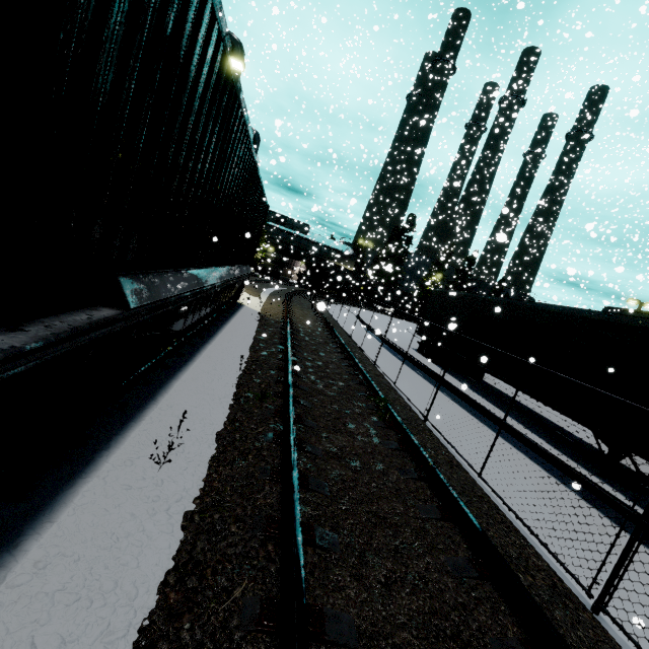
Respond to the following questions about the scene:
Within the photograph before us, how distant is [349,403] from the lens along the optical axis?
655 cm

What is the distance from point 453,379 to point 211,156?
40.1 feet

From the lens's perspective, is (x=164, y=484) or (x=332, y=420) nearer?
(x=164, y=484)

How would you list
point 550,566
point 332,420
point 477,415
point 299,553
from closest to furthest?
point 299,553 → point 550,566 → point 332,420 → point 477,415

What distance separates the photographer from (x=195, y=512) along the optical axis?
2816mm

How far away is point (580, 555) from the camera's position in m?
4.95

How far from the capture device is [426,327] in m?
17.9

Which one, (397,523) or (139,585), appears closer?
(139,585)

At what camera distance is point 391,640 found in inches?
89.2

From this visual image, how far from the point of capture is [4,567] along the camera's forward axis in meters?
1.86

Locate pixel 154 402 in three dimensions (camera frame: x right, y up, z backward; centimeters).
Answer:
(-212, -97, -404)

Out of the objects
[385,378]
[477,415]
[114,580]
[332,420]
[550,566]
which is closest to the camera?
[114,580]

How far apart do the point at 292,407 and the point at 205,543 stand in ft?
7.96

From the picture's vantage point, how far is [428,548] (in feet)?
10.8

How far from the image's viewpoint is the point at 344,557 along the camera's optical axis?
111 inches

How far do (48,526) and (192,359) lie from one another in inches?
149

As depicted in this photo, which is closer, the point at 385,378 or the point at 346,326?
the point at 385,378

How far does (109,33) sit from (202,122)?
1731 millimetres

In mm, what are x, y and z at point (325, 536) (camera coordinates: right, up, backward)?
(5, -1912, -2920)

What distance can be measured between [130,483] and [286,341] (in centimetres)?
679

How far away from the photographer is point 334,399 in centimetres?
648

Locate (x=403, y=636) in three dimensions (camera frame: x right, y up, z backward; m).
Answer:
(0.56, -2.23, -2.32)

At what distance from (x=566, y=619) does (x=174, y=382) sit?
5085 mm
